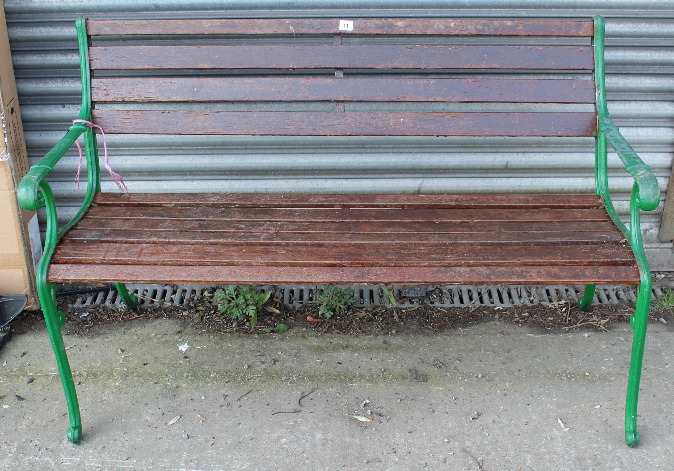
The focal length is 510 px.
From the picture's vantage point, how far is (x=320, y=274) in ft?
6.17

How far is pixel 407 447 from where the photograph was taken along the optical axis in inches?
81.1

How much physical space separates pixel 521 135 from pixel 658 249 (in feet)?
5.58

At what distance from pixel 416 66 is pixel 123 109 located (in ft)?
4.64

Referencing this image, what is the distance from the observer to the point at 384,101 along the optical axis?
2543 mm

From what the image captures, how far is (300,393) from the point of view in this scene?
7.68 feet

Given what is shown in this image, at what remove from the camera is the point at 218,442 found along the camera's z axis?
209 centimetres

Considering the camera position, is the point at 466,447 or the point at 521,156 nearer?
the point at 466,447

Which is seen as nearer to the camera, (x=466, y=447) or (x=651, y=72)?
(x=466, y=447)

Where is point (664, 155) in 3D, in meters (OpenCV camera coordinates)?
(2.05, -0.50, 3.20)

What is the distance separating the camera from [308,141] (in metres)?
3.07

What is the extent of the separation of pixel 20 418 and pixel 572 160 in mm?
3249

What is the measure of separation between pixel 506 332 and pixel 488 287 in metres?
0.43

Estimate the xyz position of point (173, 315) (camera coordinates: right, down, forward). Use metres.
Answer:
(-0.94, 0.46, 2.92)

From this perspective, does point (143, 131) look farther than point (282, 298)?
No

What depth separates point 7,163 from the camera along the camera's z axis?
2.69 meters

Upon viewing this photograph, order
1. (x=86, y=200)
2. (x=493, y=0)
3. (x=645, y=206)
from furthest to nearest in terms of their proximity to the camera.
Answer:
(x=493, y=0) > (x=86, y=200) > (x=645, y=206)

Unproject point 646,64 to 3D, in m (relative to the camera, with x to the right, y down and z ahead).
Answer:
(1.82, -1.00, 2.99)

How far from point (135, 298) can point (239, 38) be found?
63.2 inches

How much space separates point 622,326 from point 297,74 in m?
2.32

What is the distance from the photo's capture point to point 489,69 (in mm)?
2436

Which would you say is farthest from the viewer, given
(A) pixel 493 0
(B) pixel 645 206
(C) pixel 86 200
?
(A) pixel 493 0

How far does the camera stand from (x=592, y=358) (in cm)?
256
